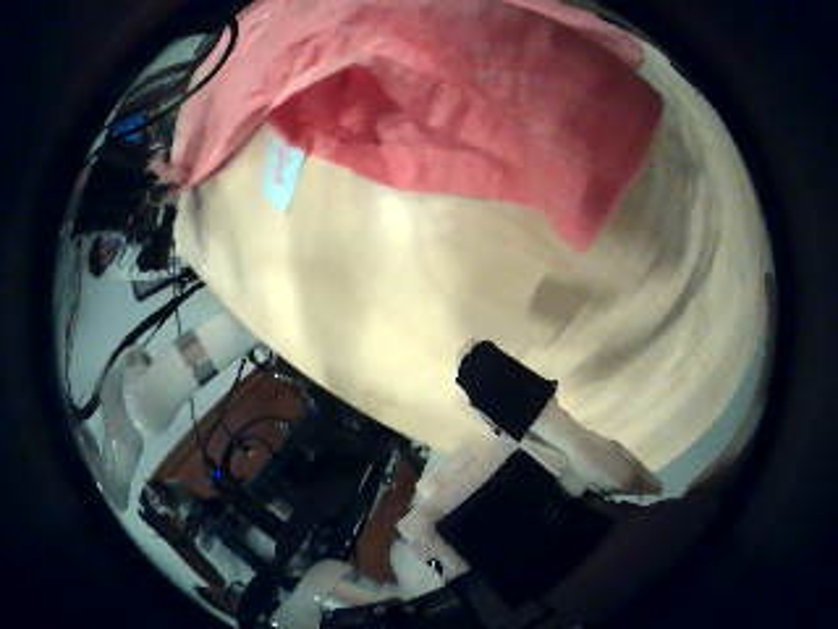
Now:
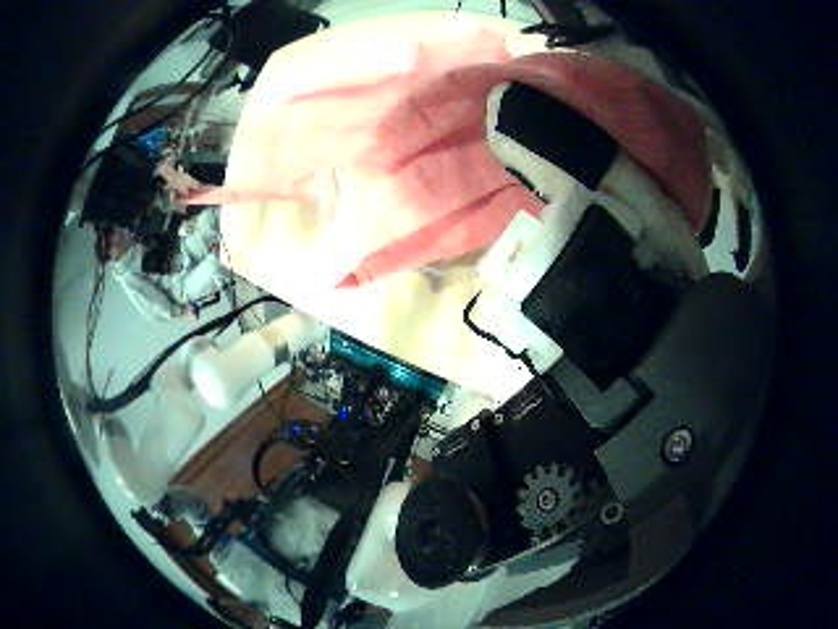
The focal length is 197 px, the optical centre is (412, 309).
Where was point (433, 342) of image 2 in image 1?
[388, 396]
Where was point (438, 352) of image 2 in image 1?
[399, 411]
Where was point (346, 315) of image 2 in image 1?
[266, 328]
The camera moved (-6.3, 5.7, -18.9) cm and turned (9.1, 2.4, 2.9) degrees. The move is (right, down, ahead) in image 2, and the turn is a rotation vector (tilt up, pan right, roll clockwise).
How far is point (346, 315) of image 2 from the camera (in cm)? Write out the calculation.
Same point in image 1: (266, 328)
Lens distortion: too large to triangulate
Depth: about 39.9 cm
